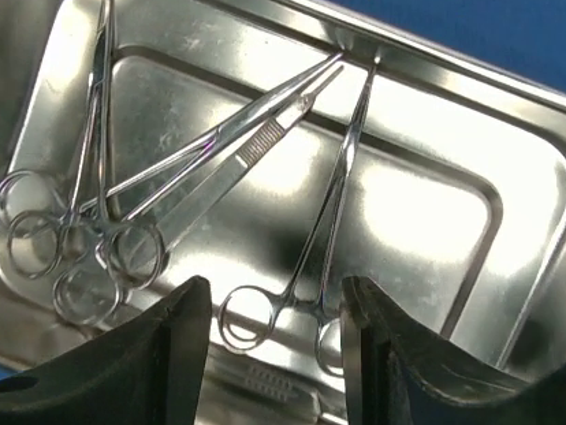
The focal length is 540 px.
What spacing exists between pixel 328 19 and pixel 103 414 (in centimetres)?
14.5

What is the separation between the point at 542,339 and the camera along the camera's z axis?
0.204 metres

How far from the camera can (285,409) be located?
0.227 metres

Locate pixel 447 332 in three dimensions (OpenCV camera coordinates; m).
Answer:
(0.069, 0.050, 0.221)

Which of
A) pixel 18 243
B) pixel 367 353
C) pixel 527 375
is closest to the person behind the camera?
pixel 367 353

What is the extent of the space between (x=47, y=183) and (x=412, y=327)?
181 millimetres

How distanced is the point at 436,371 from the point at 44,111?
20.2 centimetres

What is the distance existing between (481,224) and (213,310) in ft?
0.384

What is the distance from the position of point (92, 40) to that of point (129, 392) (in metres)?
0.183

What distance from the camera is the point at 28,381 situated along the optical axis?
0.244 ft

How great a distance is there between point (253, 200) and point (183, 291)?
3.94 inches

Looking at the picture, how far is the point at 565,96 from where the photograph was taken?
0.551ft

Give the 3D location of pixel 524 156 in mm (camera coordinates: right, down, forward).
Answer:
(96, -22, 211)

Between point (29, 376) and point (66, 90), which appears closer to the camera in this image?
point (29, 376)

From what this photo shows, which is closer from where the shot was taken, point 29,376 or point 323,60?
point 29,376

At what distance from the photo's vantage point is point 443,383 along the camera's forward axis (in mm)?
71

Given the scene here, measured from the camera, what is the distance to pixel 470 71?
17.1 centimetres

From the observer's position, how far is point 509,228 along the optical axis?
8.45 inches

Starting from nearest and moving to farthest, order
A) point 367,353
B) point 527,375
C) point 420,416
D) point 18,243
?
point 420,416 < point 367,353 < point 527,375 < point 18,243

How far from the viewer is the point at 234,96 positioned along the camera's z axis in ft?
0.719

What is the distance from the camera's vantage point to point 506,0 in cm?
20.3

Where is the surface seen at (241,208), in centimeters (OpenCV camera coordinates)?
(-1.7, -0.2, 22.3)
